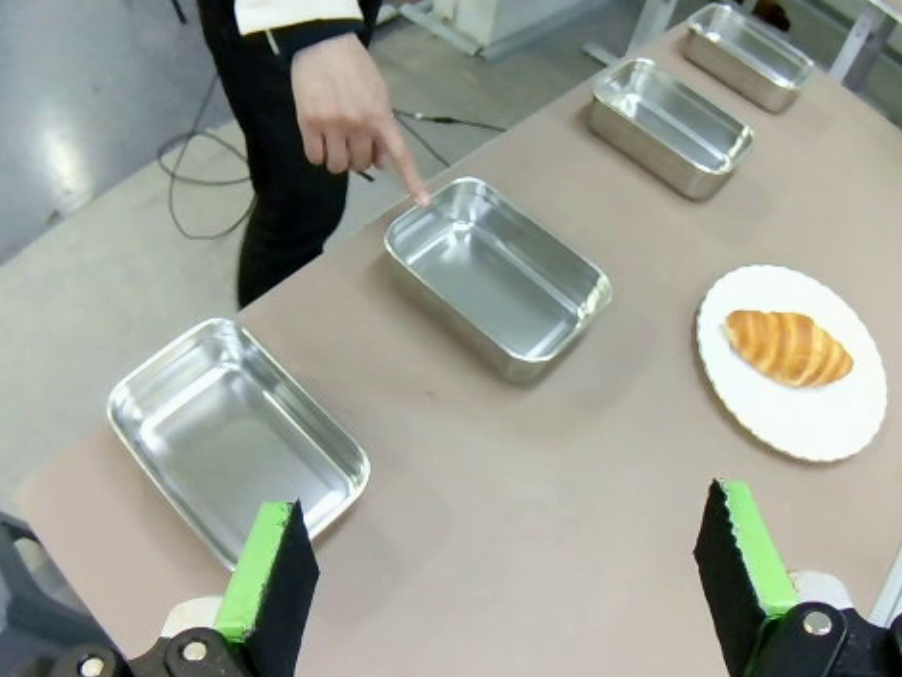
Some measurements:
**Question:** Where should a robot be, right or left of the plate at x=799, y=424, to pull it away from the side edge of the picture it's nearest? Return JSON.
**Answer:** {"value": "left"}

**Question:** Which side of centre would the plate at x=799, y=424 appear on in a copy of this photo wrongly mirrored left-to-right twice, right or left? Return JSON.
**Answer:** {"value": "right"}

